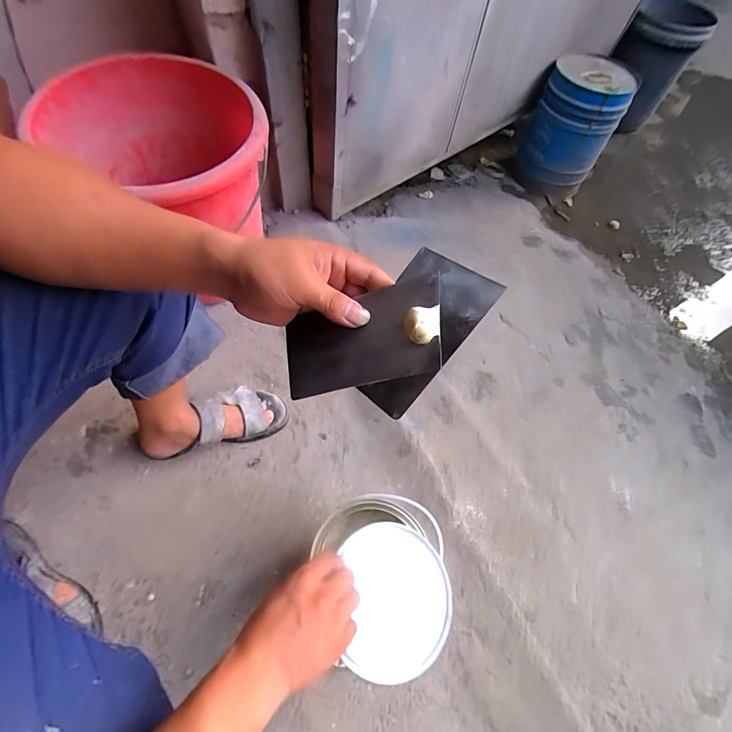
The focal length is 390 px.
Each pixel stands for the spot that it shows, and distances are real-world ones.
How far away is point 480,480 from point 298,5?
0.911 meters

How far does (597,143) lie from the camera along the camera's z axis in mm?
1270

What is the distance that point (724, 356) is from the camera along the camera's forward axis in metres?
1.157

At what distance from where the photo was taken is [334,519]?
534 mm

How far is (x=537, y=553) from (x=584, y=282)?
2.911ft

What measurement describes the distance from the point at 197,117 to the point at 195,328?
525 millimetres

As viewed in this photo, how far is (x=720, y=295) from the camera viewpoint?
4.063ft

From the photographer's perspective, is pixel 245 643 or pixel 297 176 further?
pixel 297 176

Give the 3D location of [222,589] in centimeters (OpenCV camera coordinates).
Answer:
(-22.4, 34.8, 60.1)

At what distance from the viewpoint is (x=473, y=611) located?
0.611 metres

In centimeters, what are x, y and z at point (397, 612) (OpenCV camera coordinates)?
(3.5, 27.7, 43.3)

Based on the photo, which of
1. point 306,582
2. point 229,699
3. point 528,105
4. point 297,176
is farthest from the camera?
point 528,105

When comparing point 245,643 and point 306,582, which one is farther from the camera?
point 306,582

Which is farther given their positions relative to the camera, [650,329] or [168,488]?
[650,329]

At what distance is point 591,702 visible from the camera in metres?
0.564

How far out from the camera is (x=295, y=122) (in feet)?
2.764

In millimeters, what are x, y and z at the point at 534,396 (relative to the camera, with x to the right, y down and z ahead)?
(372, 67, 852)

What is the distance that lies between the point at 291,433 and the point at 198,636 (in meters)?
0.339

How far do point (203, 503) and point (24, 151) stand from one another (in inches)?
22.19

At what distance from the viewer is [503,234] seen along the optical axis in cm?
125.3

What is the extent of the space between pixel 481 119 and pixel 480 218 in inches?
11.73

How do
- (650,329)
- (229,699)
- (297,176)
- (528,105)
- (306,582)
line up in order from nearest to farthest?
(229,699), (306,582), (297,176), (650,329), (528,105)

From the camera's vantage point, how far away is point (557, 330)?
1015 millimetres
